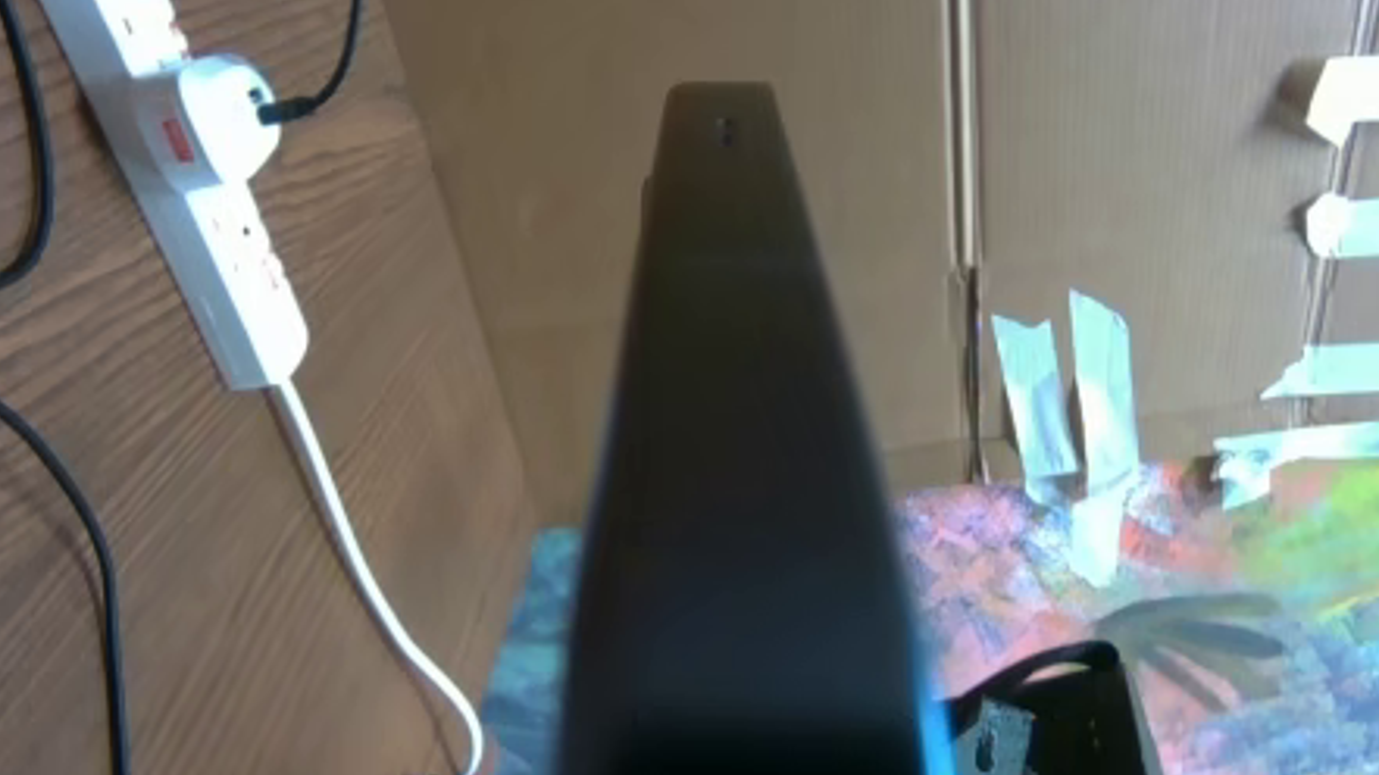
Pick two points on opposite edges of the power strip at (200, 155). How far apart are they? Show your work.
Real size ≈ 6.4 cm
Endpoints: (133, 188), (263, 125)
Size in the image = √((263 - 133)² + (188 - 125)²) = 144 px
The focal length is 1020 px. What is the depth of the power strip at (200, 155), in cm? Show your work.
Distance from the camera = focal length · real size / size in the image = 1020 · 6.4 / 144 = 45.3 cm
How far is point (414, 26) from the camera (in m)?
0.794
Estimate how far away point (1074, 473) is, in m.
1.001
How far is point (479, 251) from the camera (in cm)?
89.1
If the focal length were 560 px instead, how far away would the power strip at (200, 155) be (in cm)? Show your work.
Distance from the camera = focal length · real size / size in the image = 560 · 6.4 / 144 = 24.9 cm
